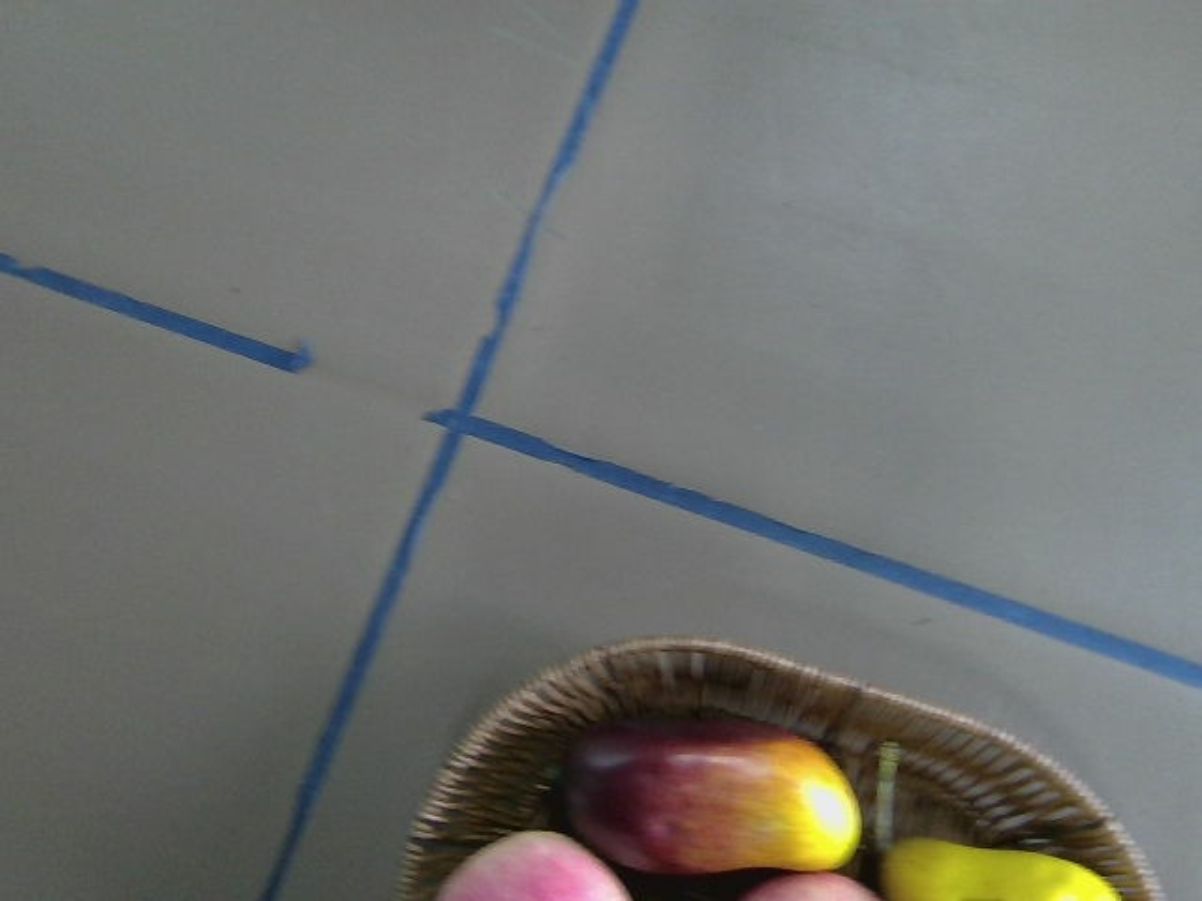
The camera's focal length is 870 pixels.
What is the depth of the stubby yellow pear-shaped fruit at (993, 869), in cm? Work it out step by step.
True span ≈ 7.4 cm
Endpoints: (883, 869), (1086, 869)
Span in the image = 1086 - 883 = 203 px
Depth = focal length × true span / span in the image = 870 × 7.4 / 203 = 31.7 cm
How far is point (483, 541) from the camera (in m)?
0.422
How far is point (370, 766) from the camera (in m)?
0.412
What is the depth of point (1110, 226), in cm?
41.1
